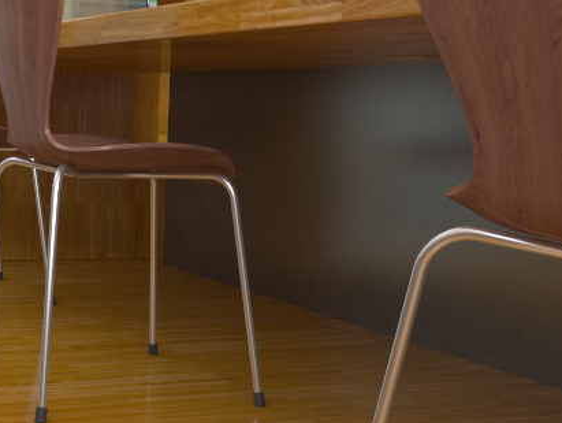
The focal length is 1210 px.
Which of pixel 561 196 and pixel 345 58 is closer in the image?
pixel 561 196

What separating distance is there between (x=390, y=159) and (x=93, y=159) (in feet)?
3.11

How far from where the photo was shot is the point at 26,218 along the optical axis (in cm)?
347

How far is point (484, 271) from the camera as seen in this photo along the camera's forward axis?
91.2 inches

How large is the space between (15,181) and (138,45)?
1500mm

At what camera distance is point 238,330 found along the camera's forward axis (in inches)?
99.7

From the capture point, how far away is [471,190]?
1011 millimetres

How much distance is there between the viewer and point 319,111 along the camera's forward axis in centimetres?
281

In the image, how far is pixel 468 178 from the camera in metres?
2.36

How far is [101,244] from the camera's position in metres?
3.60

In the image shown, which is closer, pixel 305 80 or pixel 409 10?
pixel 409 10

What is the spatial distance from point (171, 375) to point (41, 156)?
0.46m

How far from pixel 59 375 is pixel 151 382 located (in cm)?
16

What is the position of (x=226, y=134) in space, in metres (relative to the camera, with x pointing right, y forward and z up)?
(-0.14, 3.21, 0.20)

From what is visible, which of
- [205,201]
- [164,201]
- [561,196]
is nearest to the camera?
[561,196]

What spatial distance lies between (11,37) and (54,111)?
65.8 inches

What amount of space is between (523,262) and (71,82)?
1705 millimetres

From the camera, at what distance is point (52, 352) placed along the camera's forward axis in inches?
86.6

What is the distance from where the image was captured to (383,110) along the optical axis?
8.52ft

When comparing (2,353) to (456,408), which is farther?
(2,353)

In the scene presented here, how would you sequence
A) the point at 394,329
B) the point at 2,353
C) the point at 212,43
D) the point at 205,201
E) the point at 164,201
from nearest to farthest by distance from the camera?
the point at 212,43 < the point at 2,353 < the point at 394,329 < the point at 205,201 < the point at 164,201

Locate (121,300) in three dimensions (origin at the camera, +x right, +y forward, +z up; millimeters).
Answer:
(-377, 2844, -210)

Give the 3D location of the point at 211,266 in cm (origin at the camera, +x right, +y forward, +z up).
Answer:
(-19, 328, -15)
